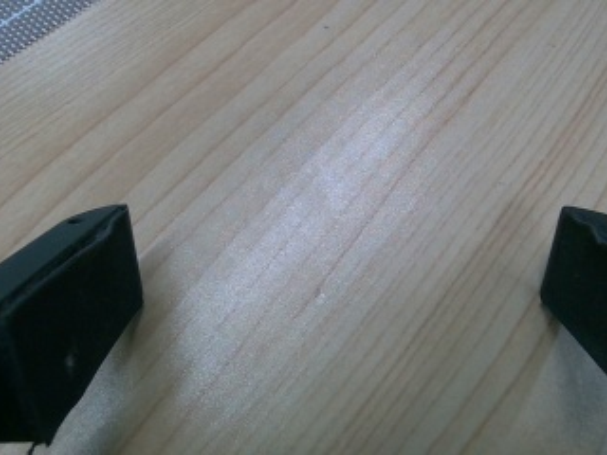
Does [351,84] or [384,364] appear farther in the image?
[351,84]

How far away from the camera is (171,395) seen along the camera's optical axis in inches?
3.48

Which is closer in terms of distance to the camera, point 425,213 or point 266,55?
point 425,213

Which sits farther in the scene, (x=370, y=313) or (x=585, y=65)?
(x=585, y=65)

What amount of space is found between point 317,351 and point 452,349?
0.03 metres

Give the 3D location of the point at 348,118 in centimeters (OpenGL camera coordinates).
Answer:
(1.3, 3.1, -11.5)

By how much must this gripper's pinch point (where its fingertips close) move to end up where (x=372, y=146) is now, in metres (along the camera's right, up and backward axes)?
(0.006, 0.024, -0.001)

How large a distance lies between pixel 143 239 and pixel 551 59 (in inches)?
5.08

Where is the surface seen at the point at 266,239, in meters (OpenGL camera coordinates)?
(-0.009, -0.003, -0.102)

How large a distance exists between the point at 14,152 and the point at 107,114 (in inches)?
1.01

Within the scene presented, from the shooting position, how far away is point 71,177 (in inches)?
4.28

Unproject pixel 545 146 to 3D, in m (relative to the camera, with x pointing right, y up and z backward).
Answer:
(0.067, 0.022, -0.111)

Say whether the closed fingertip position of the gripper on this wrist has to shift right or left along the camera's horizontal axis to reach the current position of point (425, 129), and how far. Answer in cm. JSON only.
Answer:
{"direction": "right", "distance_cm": 2.1}

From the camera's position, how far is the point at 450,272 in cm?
9.8

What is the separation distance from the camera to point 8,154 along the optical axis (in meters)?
0.11

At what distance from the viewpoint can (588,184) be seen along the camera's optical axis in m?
0.11

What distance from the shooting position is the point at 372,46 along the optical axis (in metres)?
0.13

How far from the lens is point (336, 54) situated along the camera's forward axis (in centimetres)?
12.4

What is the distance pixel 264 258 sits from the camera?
100 mm

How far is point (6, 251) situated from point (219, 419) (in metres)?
0.07

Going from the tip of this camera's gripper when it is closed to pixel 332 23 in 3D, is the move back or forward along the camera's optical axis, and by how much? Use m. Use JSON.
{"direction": "forward", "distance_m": 0.018}

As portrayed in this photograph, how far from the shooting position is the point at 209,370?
0.296 ft

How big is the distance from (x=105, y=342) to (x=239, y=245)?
1.47 inches

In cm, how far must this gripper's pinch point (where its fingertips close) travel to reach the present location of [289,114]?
3.8
